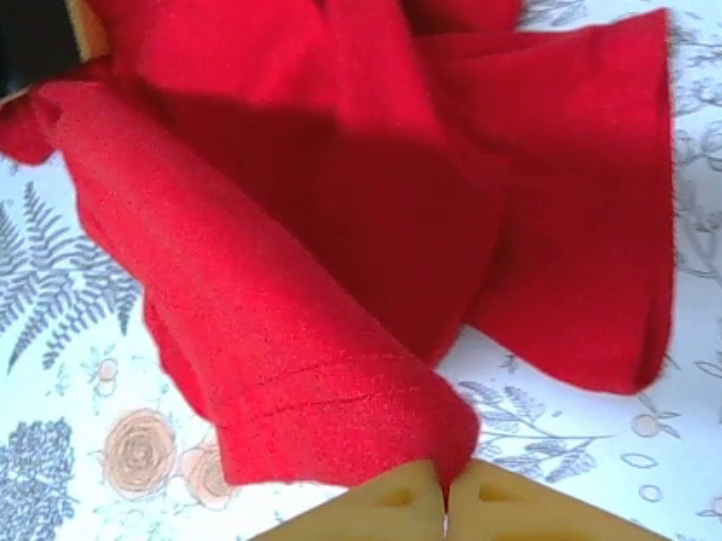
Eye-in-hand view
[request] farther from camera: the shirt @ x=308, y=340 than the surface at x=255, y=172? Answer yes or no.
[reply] No
